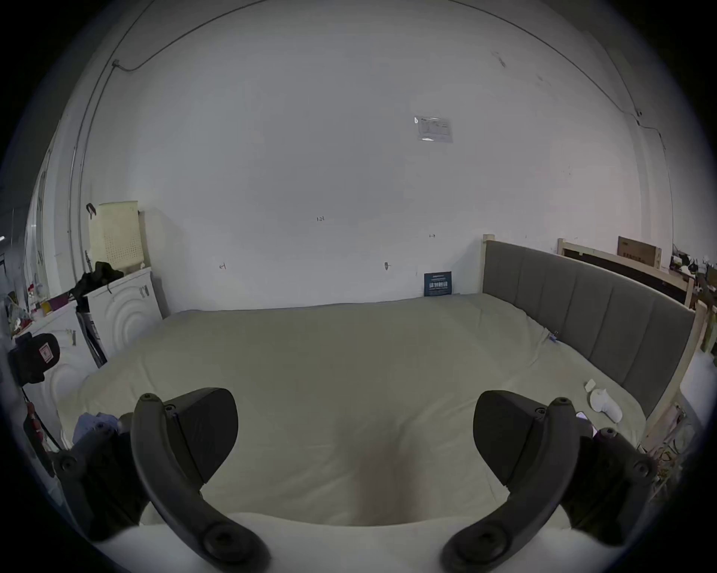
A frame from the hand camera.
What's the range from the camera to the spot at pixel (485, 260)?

110.3 cm

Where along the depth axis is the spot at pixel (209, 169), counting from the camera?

94.7 cm

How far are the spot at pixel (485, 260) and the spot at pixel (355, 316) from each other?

82.3 cm

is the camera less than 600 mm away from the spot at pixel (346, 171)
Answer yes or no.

No

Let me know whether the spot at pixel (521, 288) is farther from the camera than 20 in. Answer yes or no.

Yes

